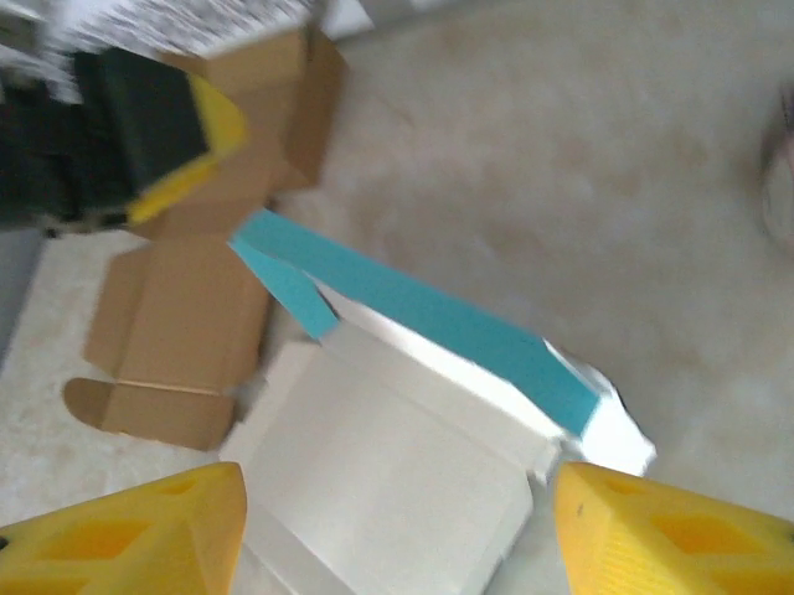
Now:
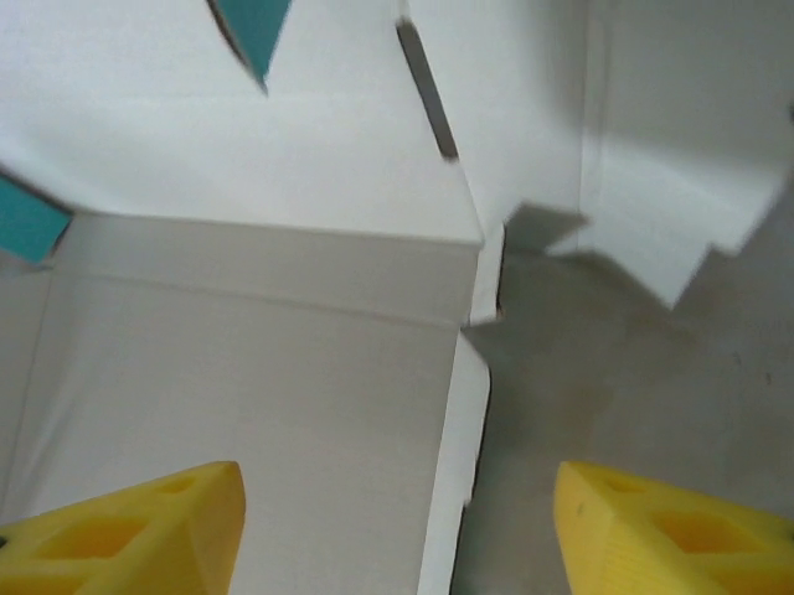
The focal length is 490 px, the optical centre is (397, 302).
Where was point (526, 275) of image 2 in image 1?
hidden
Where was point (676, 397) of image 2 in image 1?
out of view
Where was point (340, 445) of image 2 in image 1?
out of view
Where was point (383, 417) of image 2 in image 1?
out of view
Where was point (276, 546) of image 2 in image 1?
out of view
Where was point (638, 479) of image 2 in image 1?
on the gripper
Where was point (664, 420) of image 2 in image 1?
out of view
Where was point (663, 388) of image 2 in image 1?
out of view
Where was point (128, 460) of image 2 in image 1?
out of view
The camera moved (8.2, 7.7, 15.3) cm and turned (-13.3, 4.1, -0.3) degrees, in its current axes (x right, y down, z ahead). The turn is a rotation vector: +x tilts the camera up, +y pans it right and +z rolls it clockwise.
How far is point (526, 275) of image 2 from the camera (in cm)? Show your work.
Match in image 1: hidden, so can't triangulate
Depth by eye ≈ 14.8 cm
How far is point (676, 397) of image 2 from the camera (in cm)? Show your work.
Match in image 1: out of view, so can't triangulate
Depth by eye ≈ 13.0 cm
